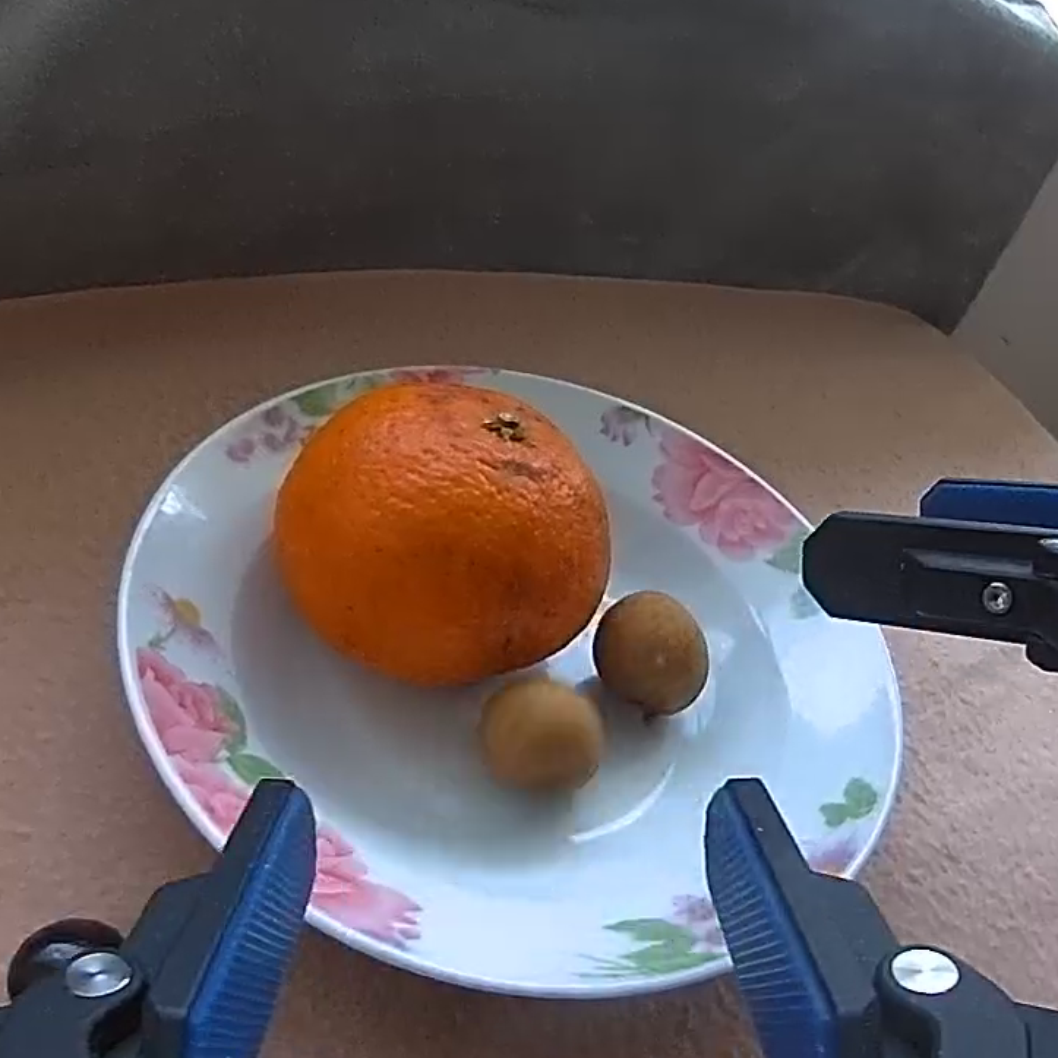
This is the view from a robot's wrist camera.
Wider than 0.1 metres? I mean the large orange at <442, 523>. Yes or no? no
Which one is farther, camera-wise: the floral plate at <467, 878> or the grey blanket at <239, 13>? The grey blanket is further away.
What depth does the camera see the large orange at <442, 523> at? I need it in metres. Somewhere near 0.175 metres.
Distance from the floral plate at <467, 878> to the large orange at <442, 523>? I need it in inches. approx 2.7 inches
